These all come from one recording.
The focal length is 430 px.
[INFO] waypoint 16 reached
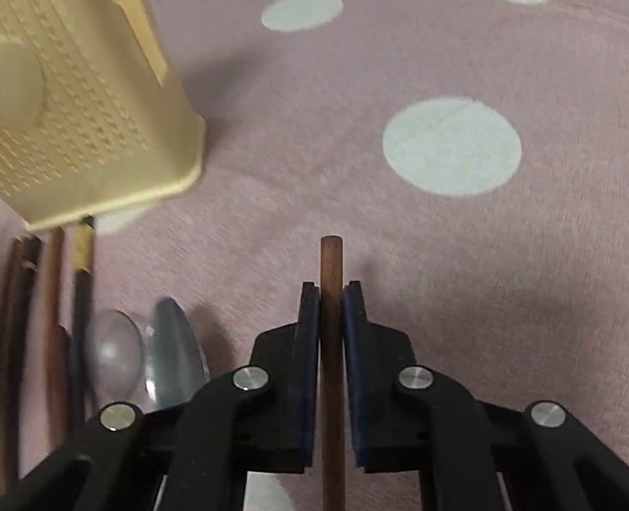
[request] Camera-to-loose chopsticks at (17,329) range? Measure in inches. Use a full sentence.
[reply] The loose chopsticks at (17,329) have a depth from the camera of 7.4 inches.
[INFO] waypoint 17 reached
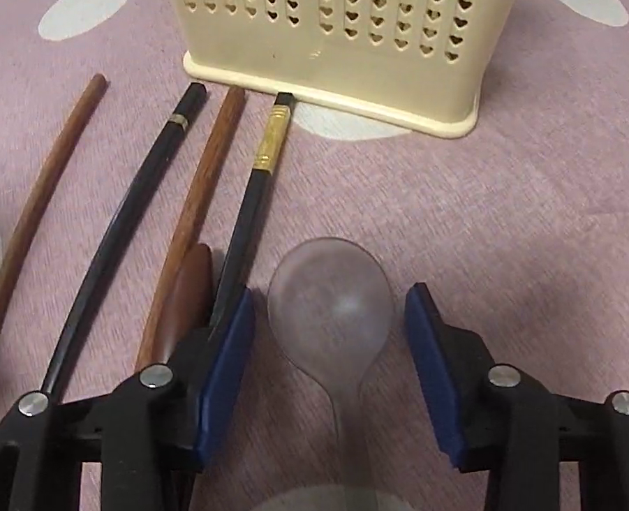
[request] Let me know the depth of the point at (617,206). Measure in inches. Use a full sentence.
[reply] The camera sees the point at (617,206) at a depth of 5.5 inches.
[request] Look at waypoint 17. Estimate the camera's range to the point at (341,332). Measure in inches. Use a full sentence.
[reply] The point at (341,332) appears at a camera distance of 4.6 inches.
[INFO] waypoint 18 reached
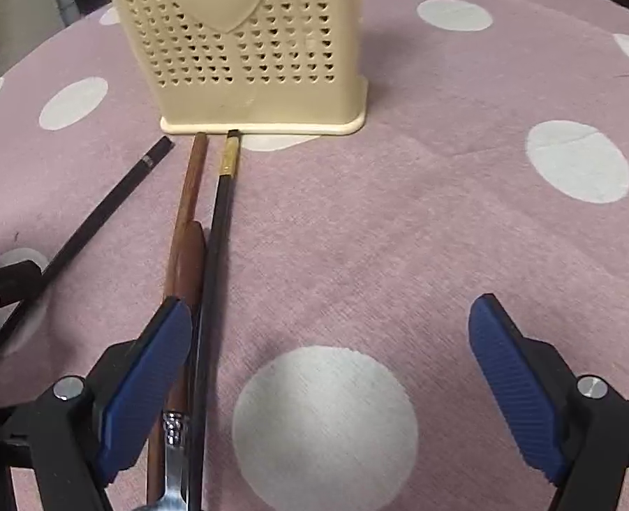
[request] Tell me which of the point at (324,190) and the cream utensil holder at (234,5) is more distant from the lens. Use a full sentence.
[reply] Between the cream utensil holder at (234,5) and the point at (324,190), the one that lies farther from the camera is the point at (324,190).
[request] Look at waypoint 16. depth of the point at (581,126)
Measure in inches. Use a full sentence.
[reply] The distance between the camera and the point at (581,126) comes out to 7.2 inches.
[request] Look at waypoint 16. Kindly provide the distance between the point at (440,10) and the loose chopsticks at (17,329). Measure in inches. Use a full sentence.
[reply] Between the point at (440,10) and the loose chopsticks at (17,329), the distance is 13.5 inches.
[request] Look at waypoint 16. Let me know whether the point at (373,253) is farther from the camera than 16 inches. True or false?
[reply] false
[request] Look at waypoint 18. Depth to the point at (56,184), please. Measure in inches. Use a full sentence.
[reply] Looking through the camera, the point at (56,184) is about 9.6 inches away.
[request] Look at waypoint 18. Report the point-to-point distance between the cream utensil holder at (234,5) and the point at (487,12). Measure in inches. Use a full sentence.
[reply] The cream utensil holder at (234,5) and the point at (487,12) sit about 10.3 inches from each other.
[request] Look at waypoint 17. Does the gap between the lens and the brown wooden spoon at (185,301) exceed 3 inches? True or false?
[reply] true
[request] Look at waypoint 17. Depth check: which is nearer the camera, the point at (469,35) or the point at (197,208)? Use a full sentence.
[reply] For the point at (469,35) versus the point at (197,208), closer to the camera is the point at (469,35).
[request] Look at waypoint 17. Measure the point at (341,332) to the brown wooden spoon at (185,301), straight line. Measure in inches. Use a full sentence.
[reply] Measured point to point, the point at (341,332) and the brown wooden spoon at (185,301) are 1.8 inches apart.
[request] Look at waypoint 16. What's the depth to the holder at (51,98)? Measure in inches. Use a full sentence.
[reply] Looking through the camera, the holder at (51,98) is about 6.2 inches away.
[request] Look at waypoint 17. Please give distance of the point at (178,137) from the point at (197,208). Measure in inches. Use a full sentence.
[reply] A straight line from the point at (178,137) to the point at (197,208) would be 1.4 inches long.
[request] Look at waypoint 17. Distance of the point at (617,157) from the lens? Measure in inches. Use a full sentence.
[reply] The point at (617,157) sits 5.9 inches from the camera.
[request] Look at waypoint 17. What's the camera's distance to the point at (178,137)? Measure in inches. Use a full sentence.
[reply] The point at (178,137) is at a depth of 6.2 inches.
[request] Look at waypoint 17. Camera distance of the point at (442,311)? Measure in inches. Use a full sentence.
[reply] The point at (442,311) has a depth from the camera of 5.0 inches.
